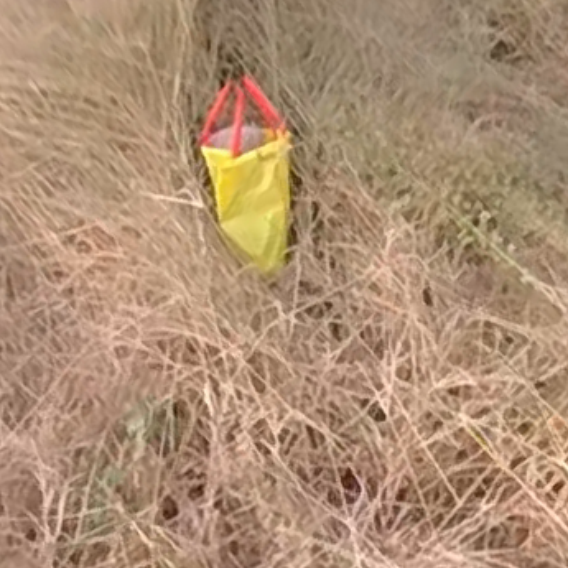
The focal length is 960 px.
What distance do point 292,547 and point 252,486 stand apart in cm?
8.5

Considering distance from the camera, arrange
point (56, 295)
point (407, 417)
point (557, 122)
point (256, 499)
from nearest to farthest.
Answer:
point (256, 499) → point (407, 417) → point (56, 295) → point (557, 122)

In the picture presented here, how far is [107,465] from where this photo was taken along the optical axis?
3.721ft

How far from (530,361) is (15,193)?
2.867 ft

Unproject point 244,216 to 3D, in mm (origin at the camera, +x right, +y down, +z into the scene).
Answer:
(-65, -111, 1583)

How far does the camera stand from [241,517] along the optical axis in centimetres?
106.0

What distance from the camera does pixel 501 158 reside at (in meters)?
1.419

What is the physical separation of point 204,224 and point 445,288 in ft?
1.182

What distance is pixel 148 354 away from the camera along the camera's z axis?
4.067 feet

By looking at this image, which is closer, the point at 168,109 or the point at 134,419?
the point at 134,419

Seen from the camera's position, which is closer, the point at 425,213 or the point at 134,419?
the point at 134,419

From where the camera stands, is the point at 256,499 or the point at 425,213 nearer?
the point at 256,499

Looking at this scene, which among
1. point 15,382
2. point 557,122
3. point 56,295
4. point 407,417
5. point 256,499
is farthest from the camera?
point 557,122

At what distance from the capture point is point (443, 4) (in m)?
2.003

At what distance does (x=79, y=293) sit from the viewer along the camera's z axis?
1.454 m

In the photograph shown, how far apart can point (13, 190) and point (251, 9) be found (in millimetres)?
555

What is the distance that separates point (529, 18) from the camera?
2.065 m

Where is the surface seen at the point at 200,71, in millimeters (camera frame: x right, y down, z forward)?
(-148, -375, 1699)

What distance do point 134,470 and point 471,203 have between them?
64.3 centimetres

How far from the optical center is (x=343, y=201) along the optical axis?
5.245 ft

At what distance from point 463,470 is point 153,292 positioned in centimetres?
49.5

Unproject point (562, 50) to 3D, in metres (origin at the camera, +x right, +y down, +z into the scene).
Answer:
(0.594, -0.499, 2.032)

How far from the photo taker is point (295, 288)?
57.47 inches
